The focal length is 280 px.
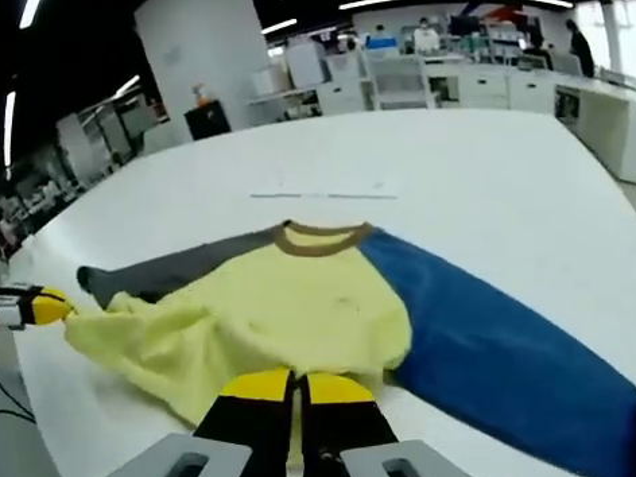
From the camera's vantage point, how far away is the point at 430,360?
8.25 inches

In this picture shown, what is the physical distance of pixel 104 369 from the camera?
0.260 m

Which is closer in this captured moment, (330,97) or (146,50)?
(330,97)

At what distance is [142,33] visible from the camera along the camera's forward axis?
2324mm

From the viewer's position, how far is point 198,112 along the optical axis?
2435 mm

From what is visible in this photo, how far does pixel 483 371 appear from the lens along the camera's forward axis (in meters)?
0.186

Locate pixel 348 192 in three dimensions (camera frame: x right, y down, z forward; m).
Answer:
(0.051, -0.077, 0.474)

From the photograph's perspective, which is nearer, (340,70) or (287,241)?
(287,241)

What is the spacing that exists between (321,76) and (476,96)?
128.7 cm

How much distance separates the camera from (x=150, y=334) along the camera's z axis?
0.717 feet

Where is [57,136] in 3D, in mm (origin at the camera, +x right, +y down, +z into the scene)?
(-4428, -1782, 3137)

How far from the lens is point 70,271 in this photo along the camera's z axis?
51.0 cm

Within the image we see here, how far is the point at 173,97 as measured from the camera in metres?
2.717

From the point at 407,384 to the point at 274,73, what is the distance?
2.723m

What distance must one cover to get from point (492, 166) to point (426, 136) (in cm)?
20.8

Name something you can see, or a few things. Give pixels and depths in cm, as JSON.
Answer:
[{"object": "grey sleeve", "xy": [161, 272], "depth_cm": 40.5}, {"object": "blue sleeve", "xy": [504, 342], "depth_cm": 19.9}]

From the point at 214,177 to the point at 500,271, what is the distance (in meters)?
0.683
